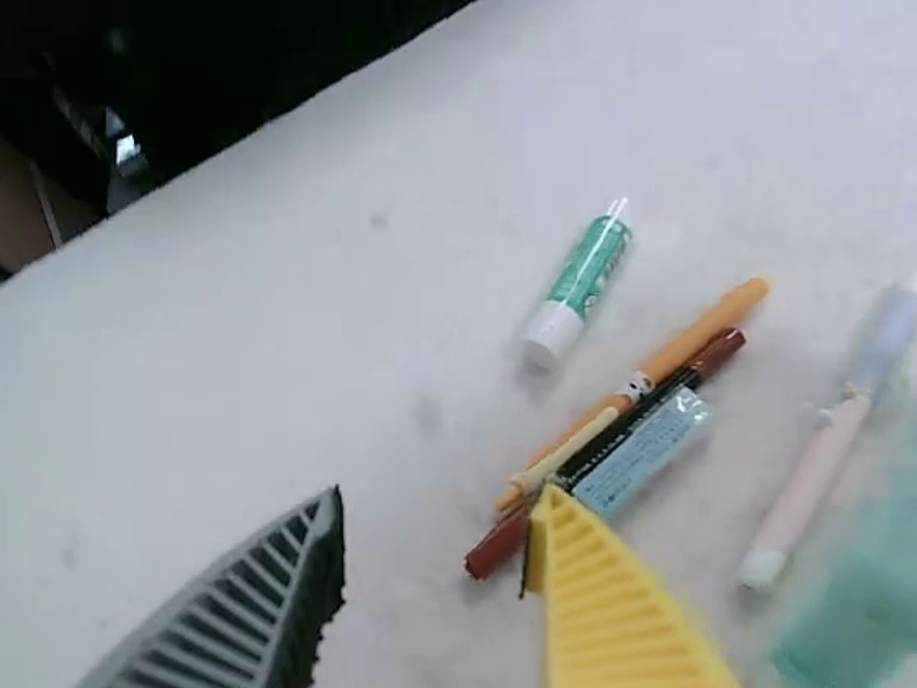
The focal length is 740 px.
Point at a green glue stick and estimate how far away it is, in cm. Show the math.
Position in the image: (554, 327)
Edge pixels: (563, 271), (600, 292)
Apparent span = √((600 - 563)² + (292 - 271)²) = 43 px
True span ≈ 1.8 cm
Depth = focal length × true span / apparent span = 740 × 1.8 / 43 = 31.0 cm
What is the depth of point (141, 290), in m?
0.41
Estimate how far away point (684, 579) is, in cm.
25.2
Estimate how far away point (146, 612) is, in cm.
31.2
